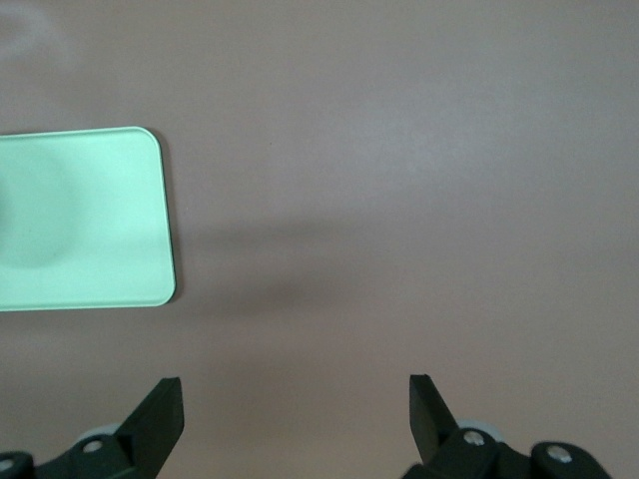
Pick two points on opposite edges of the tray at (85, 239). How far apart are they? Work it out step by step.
Actual size ≈ 26.9 cm
Opposite edges: (81, 130), (87, 307)
Size in pixels = √((87 - 81)² + (307 - 130)²) = 177 px
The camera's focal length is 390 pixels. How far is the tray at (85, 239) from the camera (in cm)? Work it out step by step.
Distance = focal length · actual size / size in pixels = 390 · 26.9 / 177 = 59.3 cm
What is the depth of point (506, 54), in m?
0.51
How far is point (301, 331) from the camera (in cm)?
58.7
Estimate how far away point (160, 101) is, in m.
0.55
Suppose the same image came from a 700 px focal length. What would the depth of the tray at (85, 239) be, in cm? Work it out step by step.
Distance = focal length · actual size / size in pixels = 700 · 26.9 / 177 = 106.4 cm
